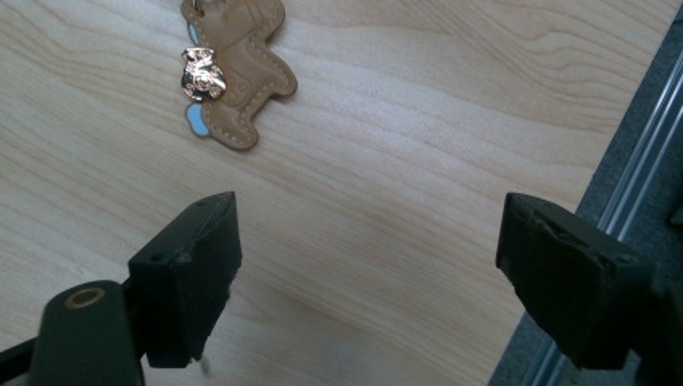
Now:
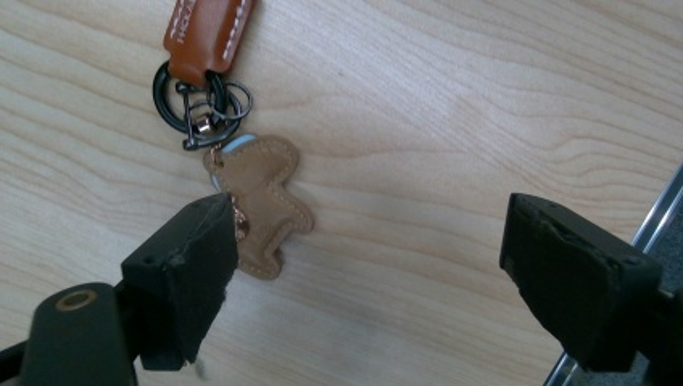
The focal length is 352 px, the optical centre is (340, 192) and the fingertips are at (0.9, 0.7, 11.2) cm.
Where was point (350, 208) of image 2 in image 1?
[333, 80]
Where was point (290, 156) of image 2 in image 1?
[276, 11]
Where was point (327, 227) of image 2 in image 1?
[309, 99]
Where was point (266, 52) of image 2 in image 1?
out of view
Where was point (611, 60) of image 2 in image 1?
out of view
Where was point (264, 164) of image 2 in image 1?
[249, 17]
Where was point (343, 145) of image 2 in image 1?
[331, 14]
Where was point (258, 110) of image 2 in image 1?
out of view
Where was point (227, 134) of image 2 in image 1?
out of view
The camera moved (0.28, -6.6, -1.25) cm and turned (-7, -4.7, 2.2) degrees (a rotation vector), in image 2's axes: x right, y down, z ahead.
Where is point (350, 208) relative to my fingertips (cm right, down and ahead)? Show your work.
Match in image 1: (333, 80)
Lens distortion: small
Corrected for the turn = (333, 80) rotated by (7, 4.7, -2.2) degrees = (357, 30)
Disparity in y = 30 − 208 = -178 px
Pixels from centre = 30 − 192 = -162 px
Depth = (focal length × move down − pixels from centre × move ahead) / disparity = (352 × (-6.6) − (-162) × (-1.25)) / (-178) = (-2323.2 − 202.5) / (-178) = -2525.7 / (-178) = 14.2 cm
Right of the camera = (x − centre x) × depth / focal length = (350 − 340) × 14.2 / 352 = 0.4 cm
Down from the camera = (y − centre y) × depth / focal length = (208 − 192) × 14.2 / 352 = 0.6 cm
Offset = (right, down, depth) − fingertips = (0.4, 0.6, 14.2) − (0.9, 0.7, 11.2) = (-0.5, -0.1, 3.0) cm
Between the fingers? no
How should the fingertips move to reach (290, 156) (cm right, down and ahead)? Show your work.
Match in image 1: (276, 11)
Lens distortion: small
Corrected for the turn = (276, 11) rotated by (7, 4.7, -2.2) degrees = (294, -42)
Disparity in y = -42 − 156 = -198 px
Pixels from centre = -42 − 192 = -234 px
Depth = (focal length × move down − pixels from centre × move ahead) / disparity = (352 × (-6.6) − (-234) × (-1.25)) / (-198) = (-2323.2 − 292.5) / (-198) = -2615.7 / (-198) = 13.2 cm
Right of the camera = (x − centre x) × depth / focal length = (290 − 340) × 13.2 / 352 = -1.9 cm
Down from the camera = (y − centre y) × depth / focal length = (156 − 192) × 13.2 / 352 = -1.3 cm
Offset = (right, down, depth) − fingertips = (-1.9, -1.3, 13.2) − (0.9, 0.7, 11.2) = (-2.8, -2.0, 2.0) cm
Between the fingers? no
